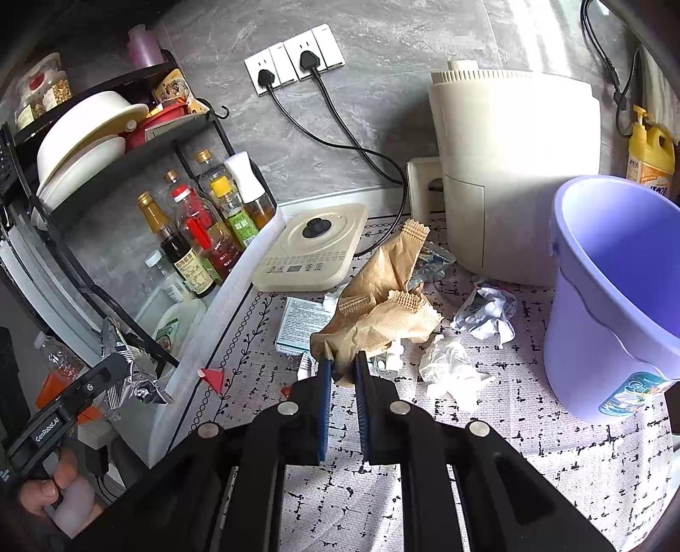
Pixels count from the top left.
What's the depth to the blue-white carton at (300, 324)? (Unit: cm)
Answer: About 27.3 cm from the camera.
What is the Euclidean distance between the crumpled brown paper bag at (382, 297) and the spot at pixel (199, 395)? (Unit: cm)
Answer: Straight line: 32.9 cm.
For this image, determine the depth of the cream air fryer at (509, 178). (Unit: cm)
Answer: Close to 19.4 cm.
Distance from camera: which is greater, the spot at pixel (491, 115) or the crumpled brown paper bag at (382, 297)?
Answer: That would be the spot at pixel (491, 115).
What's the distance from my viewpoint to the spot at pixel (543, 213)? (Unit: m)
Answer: Close to 0.196 m.
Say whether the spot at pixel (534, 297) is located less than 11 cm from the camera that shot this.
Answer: no
